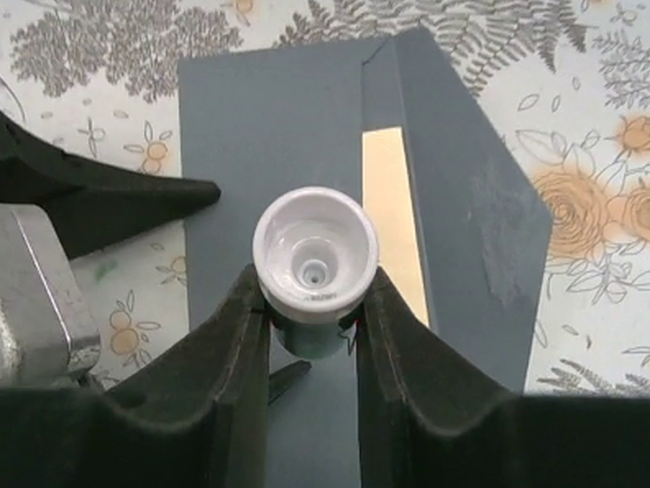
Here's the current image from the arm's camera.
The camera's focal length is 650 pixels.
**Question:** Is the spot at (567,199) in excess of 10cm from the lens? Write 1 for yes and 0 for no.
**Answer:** 1

